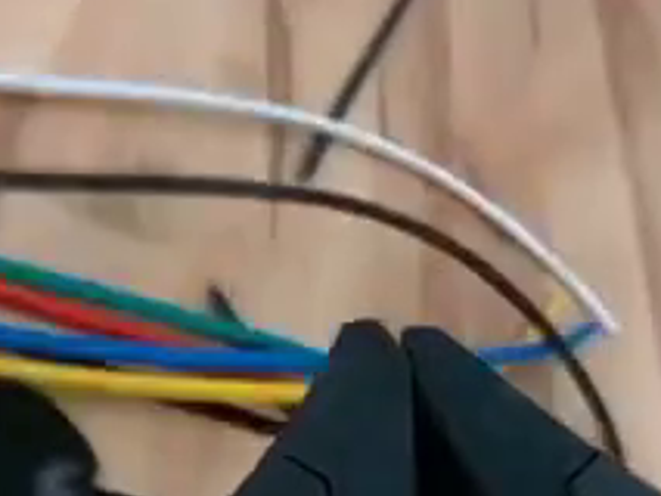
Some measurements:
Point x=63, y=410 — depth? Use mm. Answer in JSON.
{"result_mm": 202}
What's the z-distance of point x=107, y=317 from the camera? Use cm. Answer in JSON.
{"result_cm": 21.9}
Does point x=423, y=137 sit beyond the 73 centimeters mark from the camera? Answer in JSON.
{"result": false}
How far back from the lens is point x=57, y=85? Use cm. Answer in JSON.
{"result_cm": 24.4}
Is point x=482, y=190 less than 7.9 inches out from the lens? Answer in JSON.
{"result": false}
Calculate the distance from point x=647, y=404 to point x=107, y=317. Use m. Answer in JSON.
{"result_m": 0.185}
